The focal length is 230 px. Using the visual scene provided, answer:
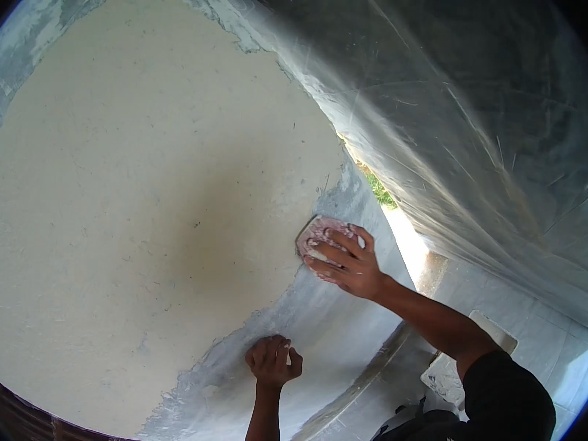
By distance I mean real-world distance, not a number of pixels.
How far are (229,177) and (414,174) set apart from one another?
500mm

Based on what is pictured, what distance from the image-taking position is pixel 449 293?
112.5 centimetres

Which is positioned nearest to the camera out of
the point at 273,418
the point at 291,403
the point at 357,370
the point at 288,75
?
the point at 288,75

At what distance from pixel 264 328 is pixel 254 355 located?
0.183 feet

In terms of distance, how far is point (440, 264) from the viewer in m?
1.243

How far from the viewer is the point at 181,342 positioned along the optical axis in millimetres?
287

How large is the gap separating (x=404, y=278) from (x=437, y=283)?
0.799 m

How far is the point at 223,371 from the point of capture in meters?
0.353

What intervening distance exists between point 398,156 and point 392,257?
0.887 feet

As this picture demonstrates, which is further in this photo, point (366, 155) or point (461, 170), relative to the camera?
point (366, 155)

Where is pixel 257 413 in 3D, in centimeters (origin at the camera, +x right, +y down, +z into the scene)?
(-7.2, 40.4, 33.9)

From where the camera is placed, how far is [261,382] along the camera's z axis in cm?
37.7

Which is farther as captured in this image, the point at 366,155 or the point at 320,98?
the point at 366,155

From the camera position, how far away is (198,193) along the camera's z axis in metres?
0.252

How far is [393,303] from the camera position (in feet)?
1.166

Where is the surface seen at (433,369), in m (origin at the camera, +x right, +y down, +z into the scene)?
(0.570, 0.592, 0.625)

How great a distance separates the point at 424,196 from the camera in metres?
0.616

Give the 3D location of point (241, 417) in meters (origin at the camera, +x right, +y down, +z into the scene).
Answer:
(-0.142, 0.550, 0.435)

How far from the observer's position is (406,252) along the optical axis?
150.8cm

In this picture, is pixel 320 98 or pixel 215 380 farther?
pixel 320 98

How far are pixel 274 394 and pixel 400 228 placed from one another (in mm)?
1594

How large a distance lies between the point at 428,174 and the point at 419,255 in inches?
44.17

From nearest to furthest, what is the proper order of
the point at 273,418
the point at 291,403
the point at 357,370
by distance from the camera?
the point at 273,418, the point at 291,403, the point at 357,370
